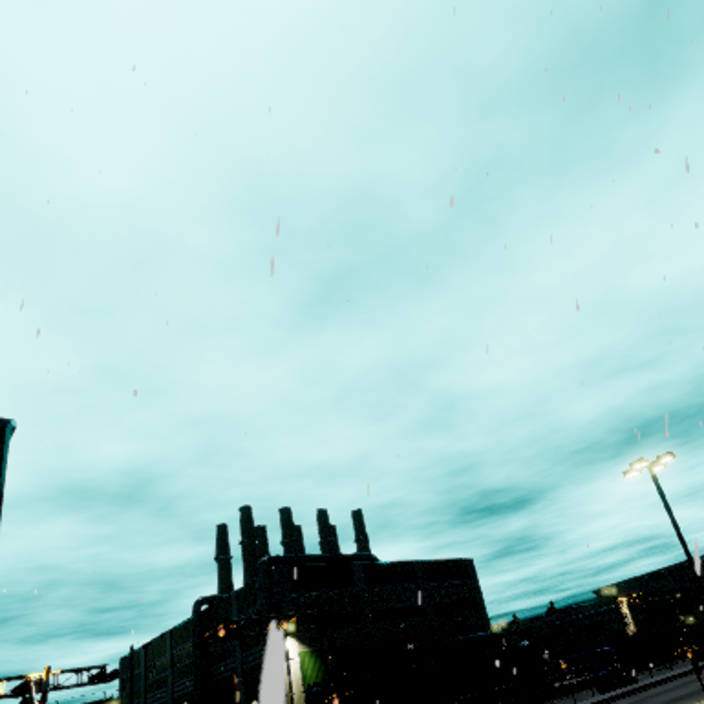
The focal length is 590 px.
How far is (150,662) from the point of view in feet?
223

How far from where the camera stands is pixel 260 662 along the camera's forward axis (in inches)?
1945

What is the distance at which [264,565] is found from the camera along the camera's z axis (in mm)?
50110

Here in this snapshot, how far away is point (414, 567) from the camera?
192ft

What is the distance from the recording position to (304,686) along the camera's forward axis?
149 feet

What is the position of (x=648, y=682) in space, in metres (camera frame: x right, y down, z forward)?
(22.46, 25.19, 40.81)

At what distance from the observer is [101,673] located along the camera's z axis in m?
37.1

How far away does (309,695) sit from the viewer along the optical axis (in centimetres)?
4261

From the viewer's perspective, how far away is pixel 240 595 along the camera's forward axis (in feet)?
179

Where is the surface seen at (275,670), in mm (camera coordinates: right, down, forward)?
(-55, 242, 430)

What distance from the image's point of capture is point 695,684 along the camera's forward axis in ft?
111
